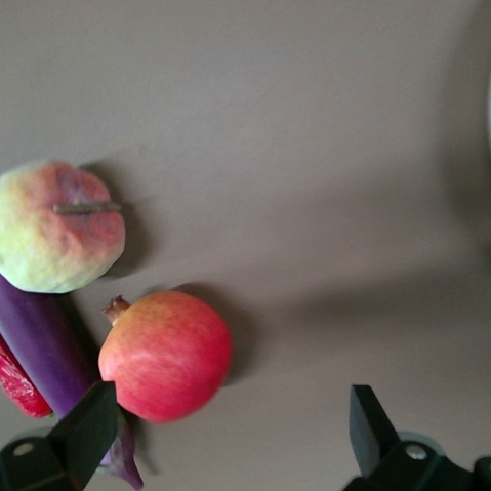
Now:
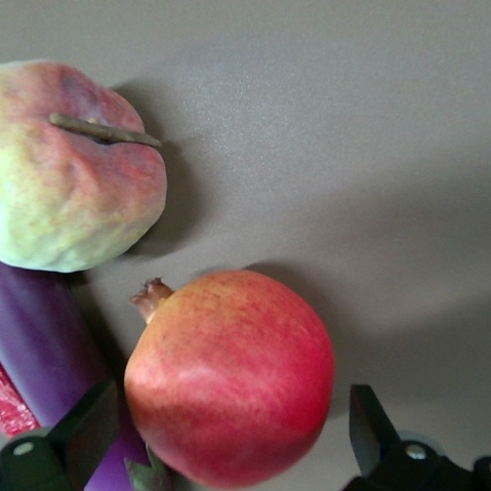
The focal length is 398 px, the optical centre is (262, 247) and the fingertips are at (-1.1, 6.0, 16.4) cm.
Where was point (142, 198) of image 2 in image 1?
[109, 249]
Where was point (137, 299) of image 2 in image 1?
[106, 310]
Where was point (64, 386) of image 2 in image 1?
[56, 366]
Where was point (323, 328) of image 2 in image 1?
[222, 327]
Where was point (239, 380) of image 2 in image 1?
[165, 359]
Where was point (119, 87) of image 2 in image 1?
[92, 163]
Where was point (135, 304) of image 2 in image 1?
[105, 313]
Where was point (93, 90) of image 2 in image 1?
[76, 179]
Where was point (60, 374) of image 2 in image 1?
[54, 358]
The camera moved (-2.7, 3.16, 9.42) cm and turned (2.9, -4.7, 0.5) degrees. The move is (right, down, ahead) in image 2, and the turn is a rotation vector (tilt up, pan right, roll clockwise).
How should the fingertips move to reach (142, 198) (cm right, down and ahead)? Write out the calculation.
Match in image 1: (109, 249)
Lens distortion: small
With the camera's turn undone = (109, 249) rotated by (-2.9, 4.7, -0.5) degrees = (145, 270)
Shift in y = 270 - 198 = 72 px
Pixels from centre = 270 - 247 = 23 px
Depth = (focal length * move down - pixels from centre * move ahead) / shift = (398 * 3.16 - 23 * 9.42) / 72 = (1257.68 - 216.66) / 72 = 1041.02 / 72 = 14.5 cm
Right of the camera = (x - centre x) * depth / focal length = (142 - 262) * 14.5 / 398 = -4.4 cm
Down from the camera = (y - centre y) * depth / focal length = (198 - 247) * 14.5 / 398 = -1.8 cm
Offset = (right, down, depth) - fingertips = (-4.4, -1.8, 14.5) - (-1.1, 6.0, 16.4) = (-3.3, -7.8, -1.9) cm
Between the fingers? no
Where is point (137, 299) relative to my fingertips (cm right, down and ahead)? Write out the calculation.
Match in image 1: (106, 310)
Lens distortion: small
With the camera's turn undone = (106, 310) rotated by (-2.9, 4.7, -0.5) degrees = (142, 330)
Shift in y = 330 - 299 = 31 px
Pixels from centre = 330 - 247 = 83 px
Depth = (focal length * move down - pixels from centre * move ahead) / shift = (398 * 3.16 - 83 * 9.42) / 31 = (1257.68 - 781.86) / 31 = 475.82 / 31 = 15.3 cm
Right of the camera = (x - centre x) * depth / focal length = (137 - 262) * 15.3 / 398 = -4.8 cm
Down from the camera = (y - centre y) * depth / focal length = (299 - 247) * 15.3 / 398 = 2.0 cm
Offset = (right, down, depth) - fingertips = (-4.8, 2.0, 15.3) - (-1.1, 6.0, 16.4) = (-3.7, -4.0, -1.1) cm
Between the fingers? no
